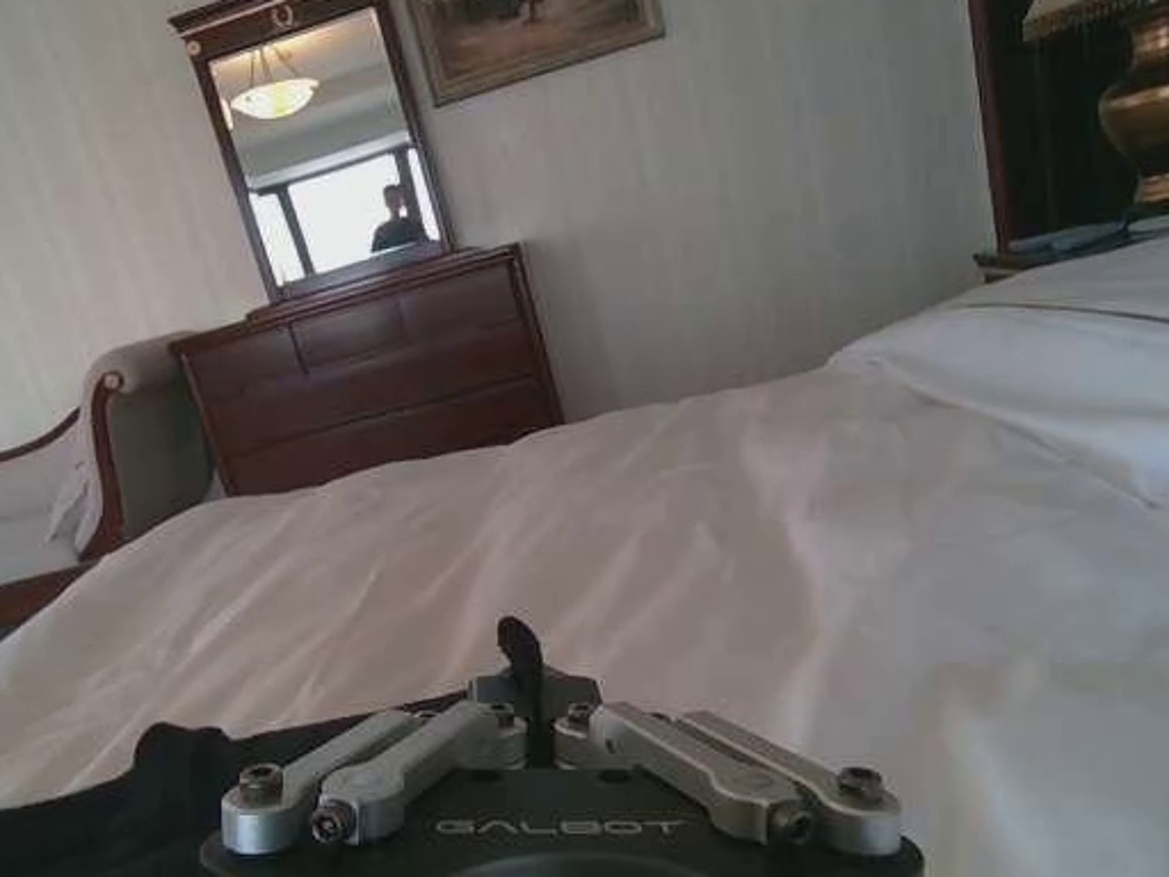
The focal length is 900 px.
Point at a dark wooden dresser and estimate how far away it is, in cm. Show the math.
Location: (412, 364)
Endpoints: (205, 426), (539, 331)
Size in the image = √((539 − 205)² + (426 − 331)²) = 347 px
Actual size ≈ 112.7 cm
Distance from the camera = focal length × actual size ÷ size in the image = 900 × 112.7 ÷ 347 = 292.3 cm
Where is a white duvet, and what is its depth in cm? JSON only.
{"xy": [930, 558], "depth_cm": 58.6}
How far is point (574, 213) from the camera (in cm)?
314.0
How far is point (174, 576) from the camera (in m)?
1.125
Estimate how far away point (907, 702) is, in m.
0.463
